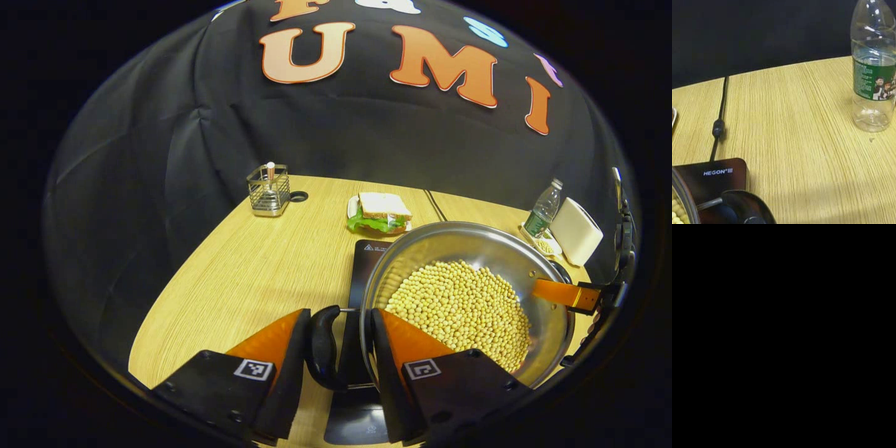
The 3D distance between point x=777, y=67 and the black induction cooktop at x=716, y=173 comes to 0.367m.
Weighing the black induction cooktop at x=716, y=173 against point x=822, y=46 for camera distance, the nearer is the black induction cooktop at x=716, y=173.
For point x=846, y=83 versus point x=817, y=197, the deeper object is point x=846, y=83.
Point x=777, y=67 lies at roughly 0.536m from the camera.
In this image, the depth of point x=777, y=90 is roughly 0.449m.
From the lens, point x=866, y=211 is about 0.223m away.
